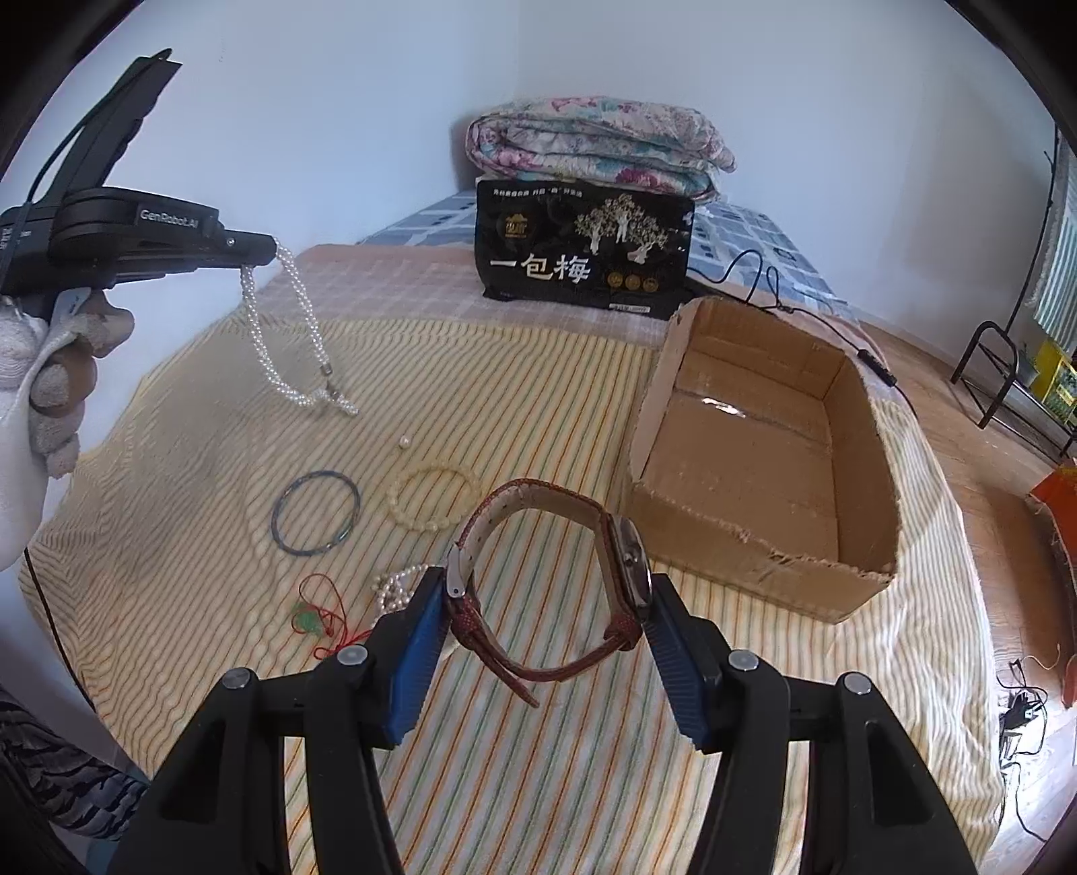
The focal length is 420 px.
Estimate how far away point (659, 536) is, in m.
0.204
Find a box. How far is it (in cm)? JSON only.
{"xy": [607, 247], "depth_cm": 39.4}
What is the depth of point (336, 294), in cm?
47.3
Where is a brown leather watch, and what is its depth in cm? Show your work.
Position in the image: (622, 560)
Edges: (481, 659), (612, 514)
Apparent size = √((612 − 481)² + (659 − 514)²) = 195 px
Physical size ≈ 5.4 cm
Depth = focal length × physical size / apparent size = 420 × 5.4 / 195 = 11.6 cm
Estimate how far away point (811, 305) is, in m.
0.564
